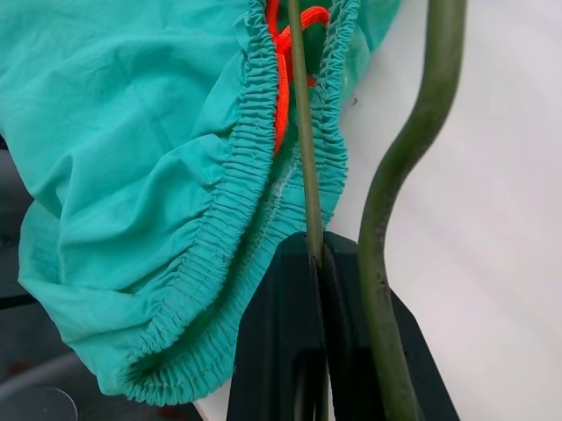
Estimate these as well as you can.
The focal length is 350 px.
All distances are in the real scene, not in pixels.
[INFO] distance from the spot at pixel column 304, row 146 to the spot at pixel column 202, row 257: 4.4 cm
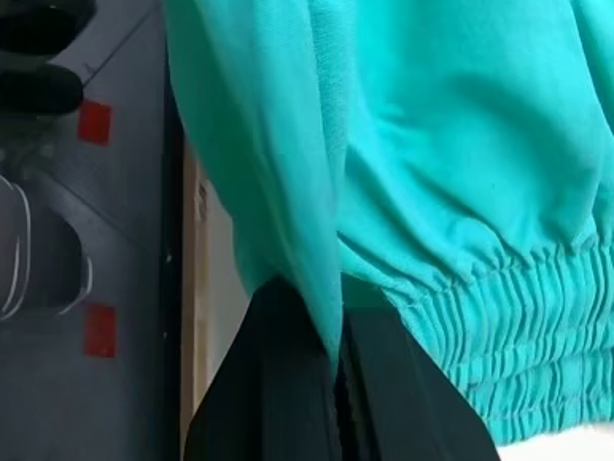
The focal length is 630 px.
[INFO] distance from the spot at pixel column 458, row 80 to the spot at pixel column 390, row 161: 1.9 cm
